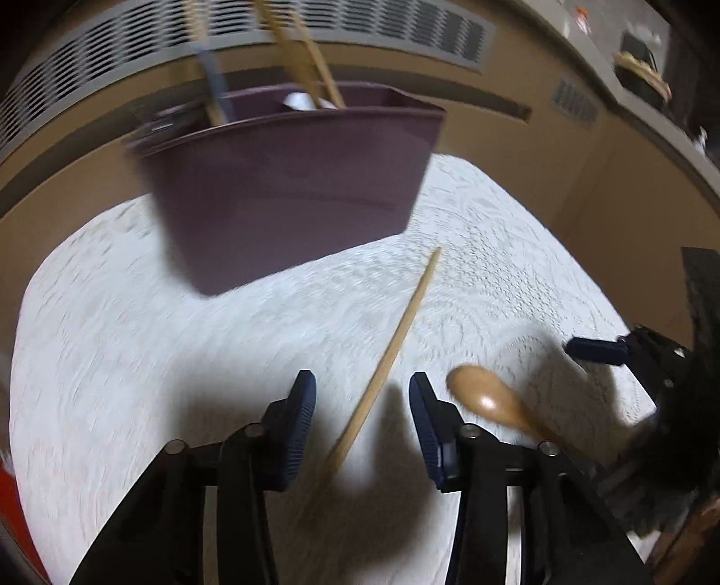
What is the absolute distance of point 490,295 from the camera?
197mm

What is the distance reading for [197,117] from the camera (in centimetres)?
12.3

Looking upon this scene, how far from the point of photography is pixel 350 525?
0.332ft

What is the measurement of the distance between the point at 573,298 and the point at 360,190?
0.742 ft

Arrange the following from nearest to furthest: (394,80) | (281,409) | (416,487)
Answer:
(281,409) → (416,487) → (394,80)

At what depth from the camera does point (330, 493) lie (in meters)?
0.11

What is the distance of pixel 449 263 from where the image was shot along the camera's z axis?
0.691 ft

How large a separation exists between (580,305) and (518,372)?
0.426 feet

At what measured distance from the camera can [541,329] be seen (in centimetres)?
18.6

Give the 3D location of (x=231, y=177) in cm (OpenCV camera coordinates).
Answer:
(-5.9, -5.8, 10.6)

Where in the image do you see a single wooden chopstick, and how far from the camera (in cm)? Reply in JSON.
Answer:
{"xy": [405, 315], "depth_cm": 17.6}

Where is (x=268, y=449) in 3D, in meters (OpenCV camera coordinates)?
(-0.029, 0.045, 0.074)

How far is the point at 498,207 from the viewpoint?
0.924 feet

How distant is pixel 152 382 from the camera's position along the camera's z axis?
125 mm

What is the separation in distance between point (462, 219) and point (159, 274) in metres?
0.27

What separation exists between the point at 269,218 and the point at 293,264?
0.05 m

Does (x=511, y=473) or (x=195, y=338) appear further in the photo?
(x=195, y=338)

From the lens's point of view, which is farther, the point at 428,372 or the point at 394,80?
the point at 394,80
